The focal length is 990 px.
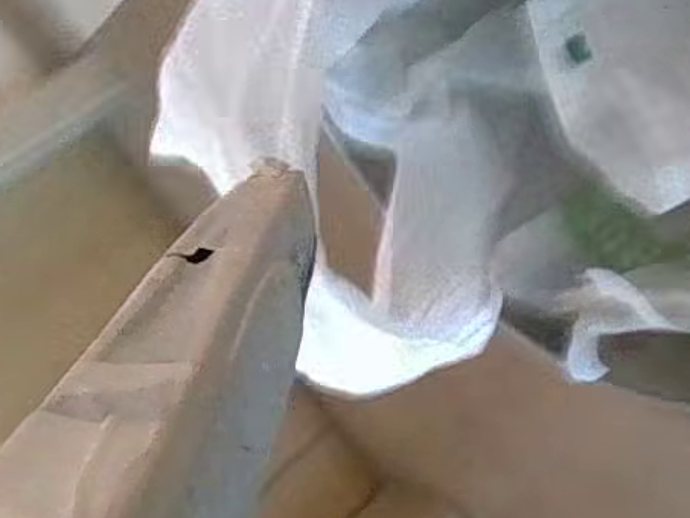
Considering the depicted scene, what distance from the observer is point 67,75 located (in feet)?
4.915

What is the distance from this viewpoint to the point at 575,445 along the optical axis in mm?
1058

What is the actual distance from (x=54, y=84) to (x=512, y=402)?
2.722ft

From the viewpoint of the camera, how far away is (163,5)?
1129 millimetres

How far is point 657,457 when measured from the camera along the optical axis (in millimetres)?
947

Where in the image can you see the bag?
[619,73]

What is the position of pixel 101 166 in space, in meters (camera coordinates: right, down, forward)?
(-0.347, -0.139, 1.601)

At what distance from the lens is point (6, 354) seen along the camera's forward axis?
155.5 centimetres

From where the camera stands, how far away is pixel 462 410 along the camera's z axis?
1.215 m

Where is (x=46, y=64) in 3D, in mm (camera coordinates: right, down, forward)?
(-402, -274, 1521)

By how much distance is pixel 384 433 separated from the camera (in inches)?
57.88

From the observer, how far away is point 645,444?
0.948m
